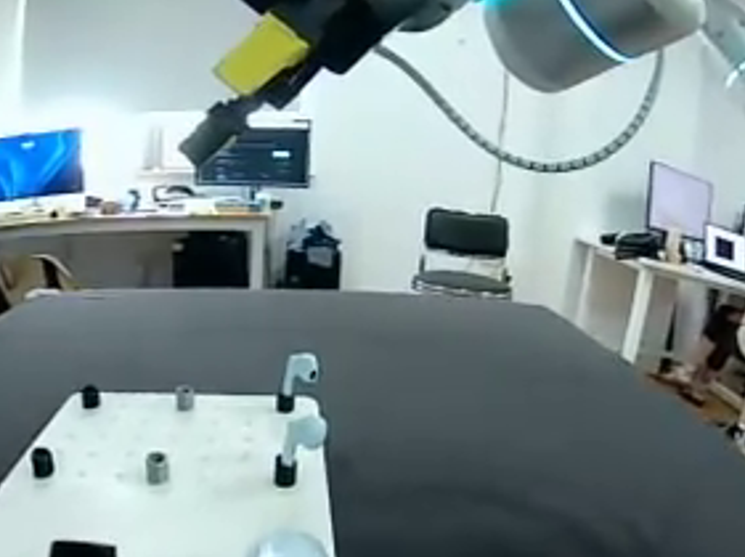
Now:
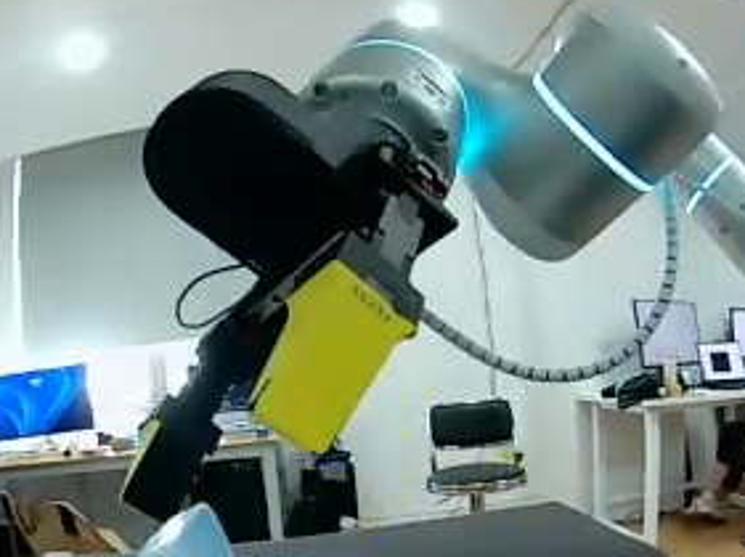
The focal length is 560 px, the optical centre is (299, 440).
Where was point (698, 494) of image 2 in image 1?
[677, 364]
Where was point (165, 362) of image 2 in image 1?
[164, 132]
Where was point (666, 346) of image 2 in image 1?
[675, 214]
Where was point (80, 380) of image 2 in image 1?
[74, 144]
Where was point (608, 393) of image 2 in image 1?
[607, 240]
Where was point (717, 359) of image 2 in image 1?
[721, 244]
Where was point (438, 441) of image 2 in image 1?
[430, 243]
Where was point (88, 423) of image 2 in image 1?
[78, 186]
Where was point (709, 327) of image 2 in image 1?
[721, 214]
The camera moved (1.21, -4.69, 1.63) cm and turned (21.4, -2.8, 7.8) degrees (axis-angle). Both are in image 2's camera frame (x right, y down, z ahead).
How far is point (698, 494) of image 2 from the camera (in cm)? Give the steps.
Same point in image 1: (677, 364)
Lens distortion: too large to triangulate
Depth by eye ≈ 255.2 cm
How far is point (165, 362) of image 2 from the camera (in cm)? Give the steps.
Same point in image 1: (164, 132)
Lens distortion: too large to triangulate
Depth by eye ≈ 284.7 cm
